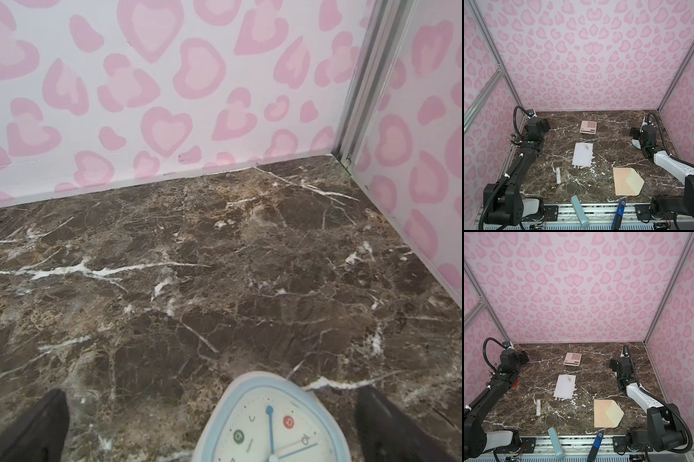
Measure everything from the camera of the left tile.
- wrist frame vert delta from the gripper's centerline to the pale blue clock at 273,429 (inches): down: 5
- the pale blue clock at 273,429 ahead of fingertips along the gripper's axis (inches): 2
